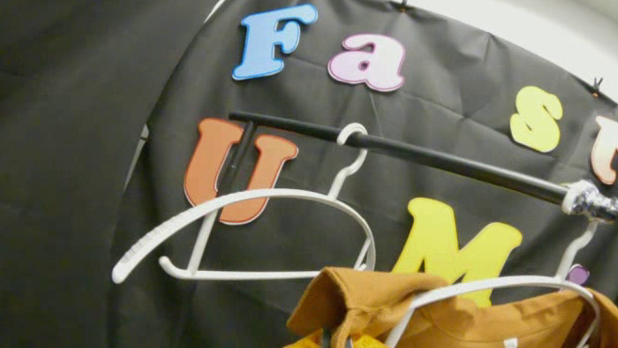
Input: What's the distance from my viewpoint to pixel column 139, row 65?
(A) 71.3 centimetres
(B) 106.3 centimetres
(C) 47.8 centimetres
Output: (A) 71.3 centimetres
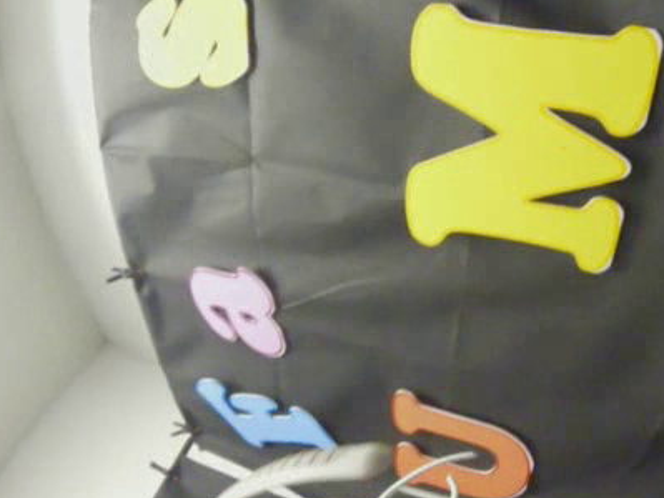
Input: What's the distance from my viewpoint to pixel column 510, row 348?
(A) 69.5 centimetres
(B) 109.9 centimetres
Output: (A) 69.5 centimetres
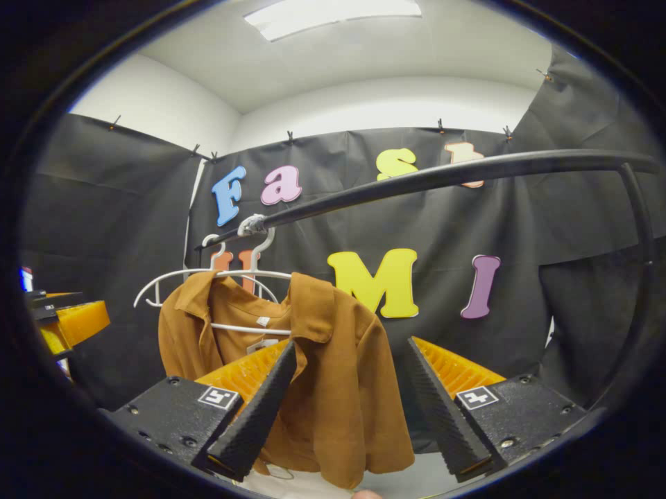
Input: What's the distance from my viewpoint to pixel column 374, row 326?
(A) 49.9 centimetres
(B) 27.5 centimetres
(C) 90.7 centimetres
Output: (B) 27.5 centimetres
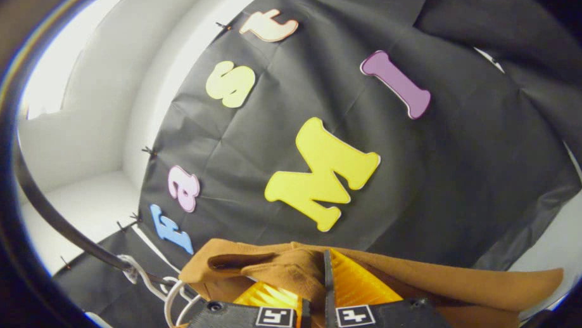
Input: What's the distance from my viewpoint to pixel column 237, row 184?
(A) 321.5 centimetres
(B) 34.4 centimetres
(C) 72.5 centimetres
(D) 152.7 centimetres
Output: (C) 72.5 centimetres
